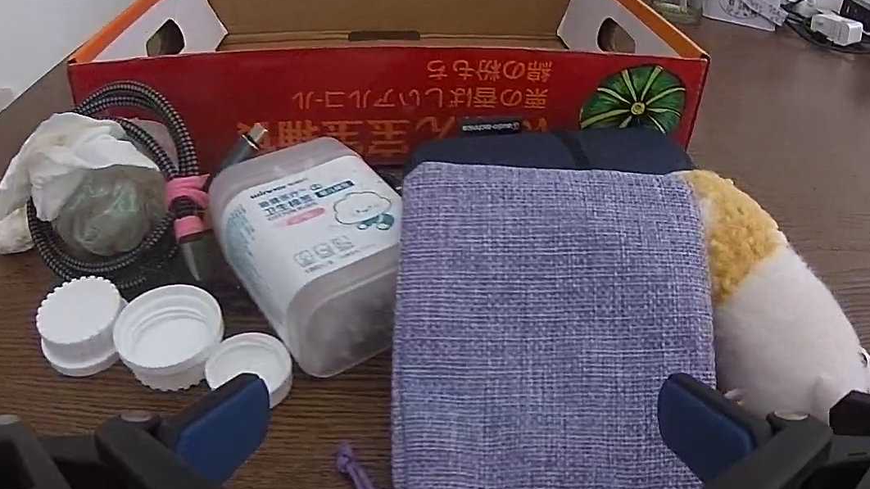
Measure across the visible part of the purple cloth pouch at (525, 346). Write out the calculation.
True size ≈ 9.7 cm
Edge pixels: (392, 346), (713, 346)
Size in the image = 713 − 392 = 321 px
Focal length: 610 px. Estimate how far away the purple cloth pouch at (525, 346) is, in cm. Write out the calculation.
Depth = focal length × true size ÷ size in the image = 610 × 9.7 ÷ 321 = 18.4 cm
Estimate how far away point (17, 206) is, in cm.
20.3
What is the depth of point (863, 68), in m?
0.580
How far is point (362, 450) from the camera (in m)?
0.182
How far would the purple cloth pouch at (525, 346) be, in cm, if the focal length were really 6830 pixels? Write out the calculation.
Depth = focal length × true size ÷ size in the image = 6830 × 9.7 ÷ 321 = 206.4 cm
